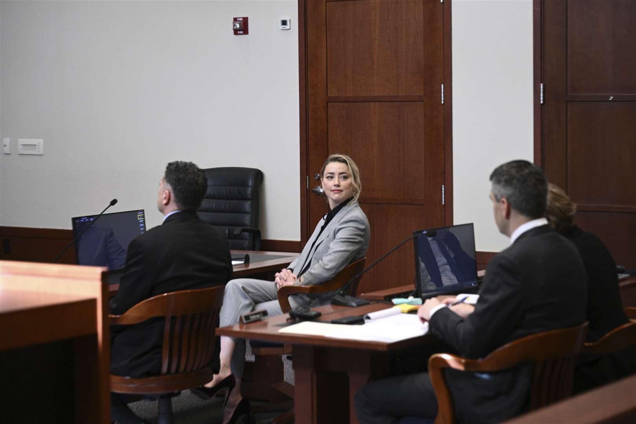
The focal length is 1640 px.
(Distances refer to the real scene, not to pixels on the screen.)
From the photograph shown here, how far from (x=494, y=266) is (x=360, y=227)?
3.23m

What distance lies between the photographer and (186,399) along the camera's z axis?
26.9 ft

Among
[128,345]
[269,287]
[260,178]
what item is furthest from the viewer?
[260,178]

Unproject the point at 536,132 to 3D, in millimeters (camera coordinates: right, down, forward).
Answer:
(1354, -492, 10148)

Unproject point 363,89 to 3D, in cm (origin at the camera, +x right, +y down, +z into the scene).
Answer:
(31, -84, 1134)

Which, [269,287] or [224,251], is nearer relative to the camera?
[224,251]

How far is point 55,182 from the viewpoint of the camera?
543 inches

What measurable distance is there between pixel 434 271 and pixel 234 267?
198cm

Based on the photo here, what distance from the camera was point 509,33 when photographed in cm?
1024

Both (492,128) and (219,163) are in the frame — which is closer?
(492,128)

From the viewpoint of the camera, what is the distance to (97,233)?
24.4ft

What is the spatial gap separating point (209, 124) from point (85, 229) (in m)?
5.22

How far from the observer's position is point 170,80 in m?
12.7

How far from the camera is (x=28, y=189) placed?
1405 cm

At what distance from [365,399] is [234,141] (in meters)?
7.31

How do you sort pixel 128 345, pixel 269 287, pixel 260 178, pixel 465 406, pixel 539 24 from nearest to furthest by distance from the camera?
pixel 465 406 < pixel 128 345 < pixel 269 287 < pixel 539 24 < pixel 260 178

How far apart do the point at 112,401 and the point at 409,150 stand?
16.2ft

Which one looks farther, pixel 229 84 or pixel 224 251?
pixel 229 84

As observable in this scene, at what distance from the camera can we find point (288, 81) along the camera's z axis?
38.8 feet

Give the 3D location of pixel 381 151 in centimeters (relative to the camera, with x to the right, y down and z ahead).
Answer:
(44, -41, 1126)

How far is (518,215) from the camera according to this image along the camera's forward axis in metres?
4.66

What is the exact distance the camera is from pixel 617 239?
9.87 m

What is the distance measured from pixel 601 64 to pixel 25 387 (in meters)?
6.87
